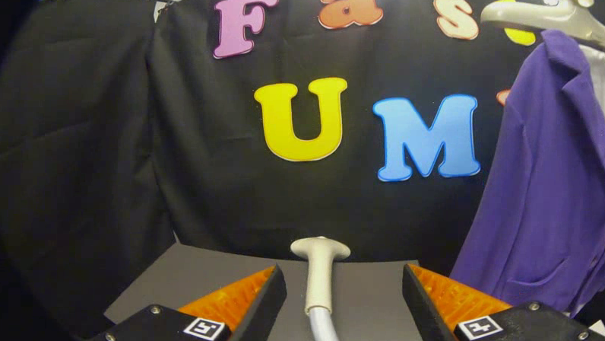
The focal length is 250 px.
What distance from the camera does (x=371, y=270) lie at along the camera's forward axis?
0.376 metres

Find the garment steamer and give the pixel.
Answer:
[320, 275]

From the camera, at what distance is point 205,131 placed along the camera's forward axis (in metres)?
0.843

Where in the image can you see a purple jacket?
[564, 186]

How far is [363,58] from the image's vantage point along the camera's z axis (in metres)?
0.742

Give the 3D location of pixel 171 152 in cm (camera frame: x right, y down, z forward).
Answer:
(-50.1, -7.2, 85.2)

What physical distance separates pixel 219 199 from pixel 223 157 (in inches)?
6.75

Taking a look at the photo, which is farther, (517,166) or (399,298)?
(399,298)

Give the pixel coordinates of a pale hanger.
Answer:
(556, 16)

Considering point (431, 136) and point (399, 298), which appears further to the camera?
point (431, 136)

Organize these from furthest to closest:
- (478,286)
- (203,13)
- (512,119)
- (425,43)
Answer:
1. (203,13)
2. (425,43)
3. (478,286)
4. (512,119)

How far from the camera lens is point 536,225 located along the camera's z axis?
19.4 cm

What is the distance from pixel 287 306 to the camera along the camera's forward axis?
1.075ft

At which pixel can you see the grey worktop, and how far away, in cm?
[375, 315], 27.9 cm

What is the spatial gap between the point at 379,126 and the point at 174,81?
2.529 feet

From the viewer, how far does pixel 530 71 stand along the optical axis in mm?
178

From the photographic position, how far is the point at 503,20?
17.9cm

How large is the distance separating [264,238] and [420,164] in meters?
0.644

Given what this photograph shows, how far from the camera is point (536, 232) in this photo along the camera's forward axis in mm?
195

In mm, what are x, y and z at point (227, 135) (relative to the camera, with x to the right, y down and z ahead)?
(-265, -135, 840)

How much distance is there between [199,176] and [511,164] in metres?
0.885
